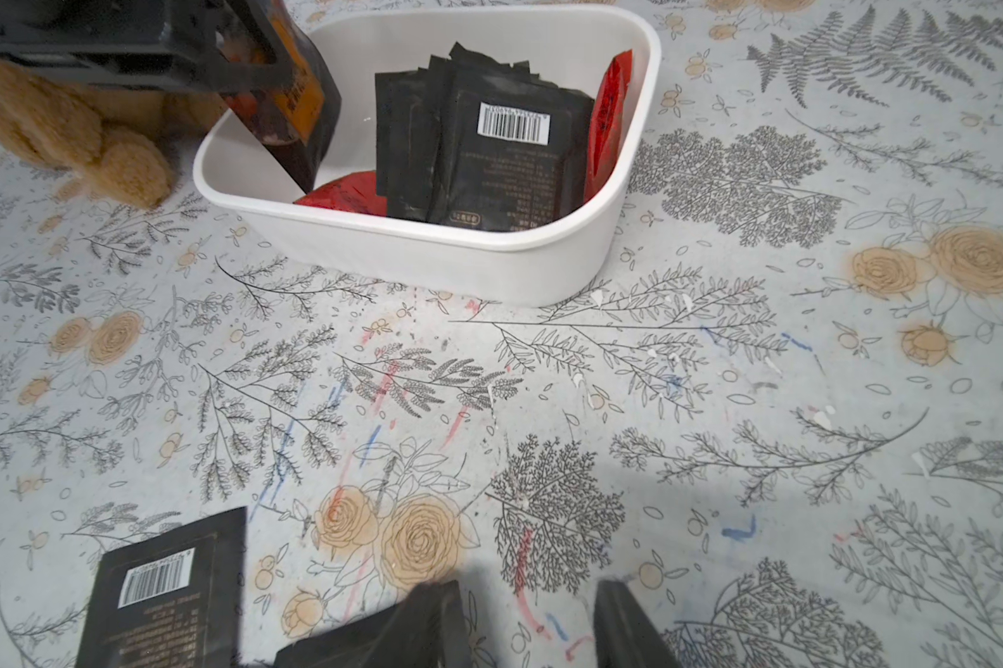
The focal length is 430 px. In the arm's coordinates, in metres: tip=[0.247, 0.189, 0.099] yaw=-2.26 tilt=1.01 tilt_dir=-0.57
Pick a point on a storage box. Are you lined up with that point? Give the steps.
Storage box: pixel (417, 256)
Going straight down, the gripper lands at: (560, 616)
Gap right in the picture ≈ -0.057 m
Gap up in the picture ≈ 0.142 m
Picture right, in the arm's axes = (cos(yaw), sin(yaw)) = (cos(-2.26), sin(-2.26)) = (-0.636, -0.772)
Picture up, in the arm's axes = (-sin(yaw), cos(yaw)) = (0.772, -0.636)
Move = gap right × picture right + gap up × picture up = -0.057 × (-0.636, -0.772) + 0.142 × (0.772, -0.636) = (0.146, -0.046) m
New position = tip + move = (0.247, 0.189) + (0.146, -0.046) = (0.393, 0.143) m
Distance to move = √(0.146² + (-0.046)²) = 0.153 m
Lined up (within 0.02 m)? 0.153 ≥ 0.02, so no
